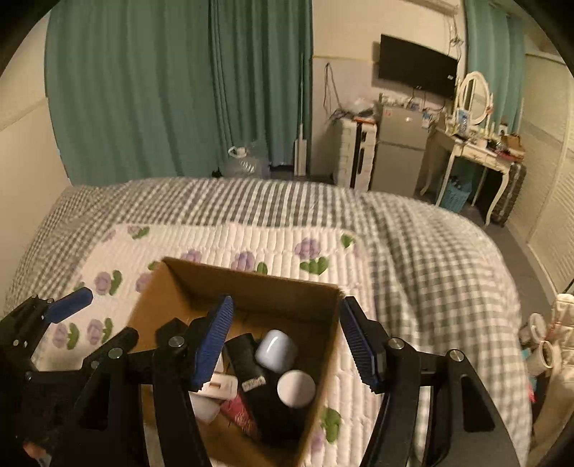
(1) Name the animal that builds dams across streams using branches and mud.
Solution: The beaver
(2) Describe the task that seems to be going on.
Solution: The gripper seems to be picking items out of an open box or placing them into it.
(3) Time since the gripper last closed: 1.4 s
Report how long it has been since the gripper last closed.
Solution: 1.4 s
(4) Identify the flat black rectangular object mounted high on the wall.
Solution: It is a television.
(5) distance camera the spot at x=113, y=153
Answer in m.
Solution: Looks like 0.86 m.
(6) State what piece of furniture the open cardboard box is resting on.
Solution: A bed
